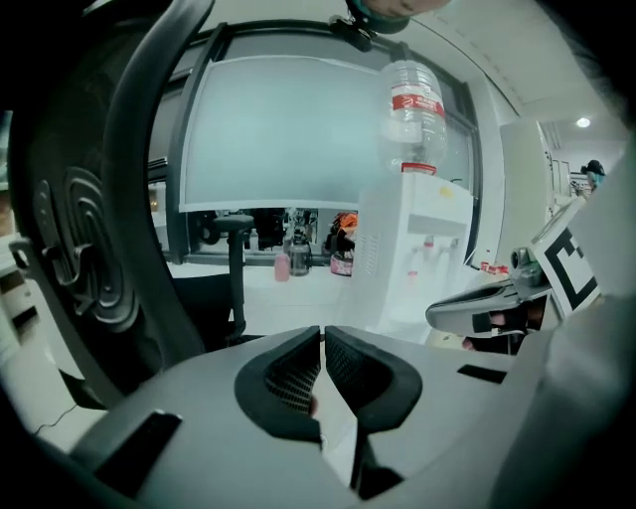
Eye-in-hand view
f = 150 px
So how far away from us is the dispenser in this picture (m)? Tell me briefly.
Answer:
Around 0.374 m.
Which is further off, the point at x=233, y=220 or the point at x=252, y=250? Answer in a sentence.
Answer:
The point at x=252, y=250 lies farther out.
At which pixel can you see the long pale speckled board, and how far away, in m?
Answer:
I can't see the long pale speckled board here.
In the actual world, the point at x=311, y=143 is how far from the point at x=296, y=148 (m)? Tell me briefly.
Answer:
Straight line: 0.099 m.
